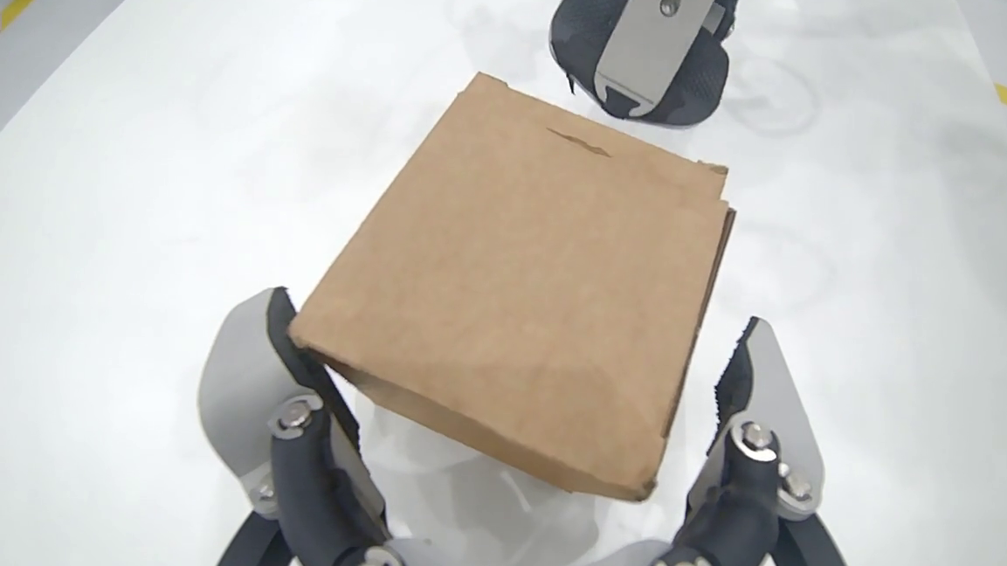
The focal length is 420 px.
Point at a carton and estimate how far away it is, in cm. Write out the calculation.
Position in the image: (523, 280)
Edge pixels: (364, 220), (692, 347)
Size in the image = sqrt((692 - 364)^2 + (347 - 220)^2) = 352 px
Real size ≈ 8.2 cm
Depth = focal length * real size / size in the image = 420 * 8.2 / 352 = 9.8 cm
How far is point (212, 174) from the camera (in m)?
0.189
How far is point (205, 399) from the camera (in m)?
0.077
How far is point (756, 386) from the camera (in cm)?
9.5
